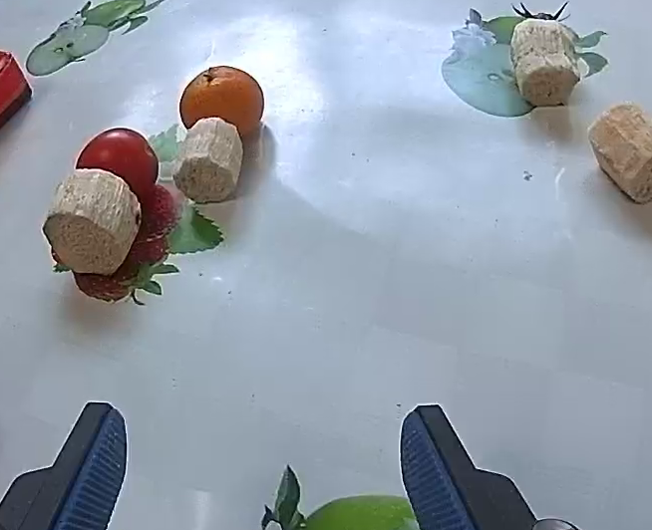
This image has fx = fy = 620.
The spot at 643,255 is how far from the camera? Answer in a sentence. The distance from the camera to the spot at 643,255 is 19.7 centimeters.
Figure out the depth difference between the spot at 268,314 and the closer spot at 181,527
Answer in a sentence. The distance from the camera to the spot at 268,314 exceeds that to the spot at 181,527 by 4.3 centimeters.
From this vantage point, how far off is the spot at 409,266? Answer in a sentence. The range from the camera to the spot at 409,266 is 20.9 centimeters.
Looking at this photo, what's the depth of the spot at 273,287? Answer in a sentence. In camera coordinates, the spot at 273,287 has a depth of 21.1 centimeters.
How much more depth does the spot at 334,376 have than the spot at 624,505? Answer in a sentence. From the camera, the spot at 334,376 is more distant than the spot at 624,505 by 3.9 centimeters.
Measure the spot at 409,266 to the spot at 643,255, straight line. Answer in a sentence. distance from the spot at 409,266 to the spot at 643,255 is roughly 8.5 centimeters
